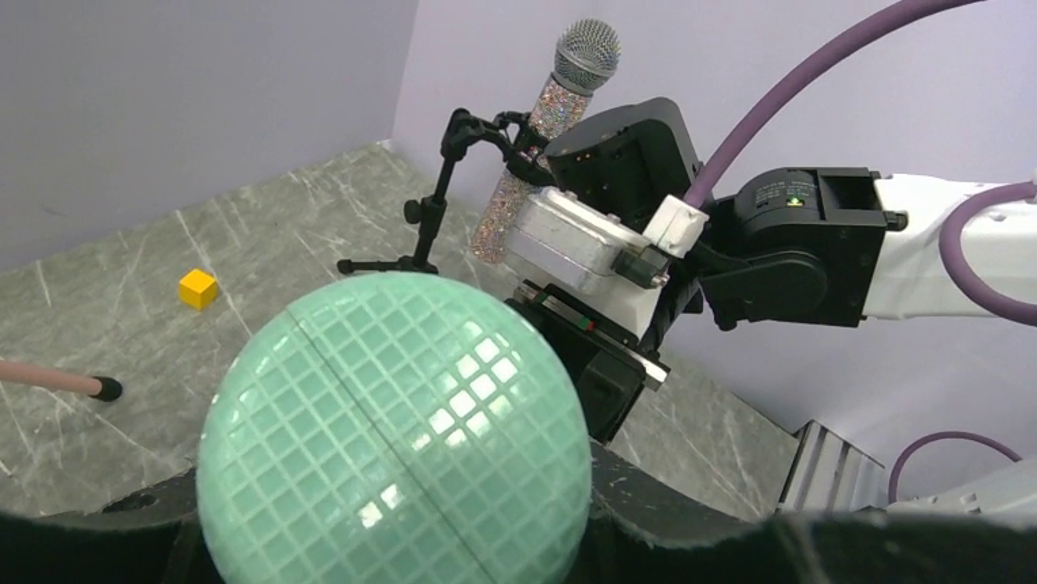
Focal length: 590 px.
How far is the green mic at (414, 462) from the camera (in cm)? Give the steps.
Physical span ≈ 4.9 cm
Edges: (198, 462), (589, 462)
Span in the image = 589 − 198 = 391 px
Depth = focal length × physical span / span in the image = 590 × 4.9 / 391 = 7.4 cm
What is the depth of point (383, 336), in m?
0.076
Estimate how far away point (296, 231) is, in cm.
69.9
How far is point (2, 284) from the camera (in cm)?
53.7
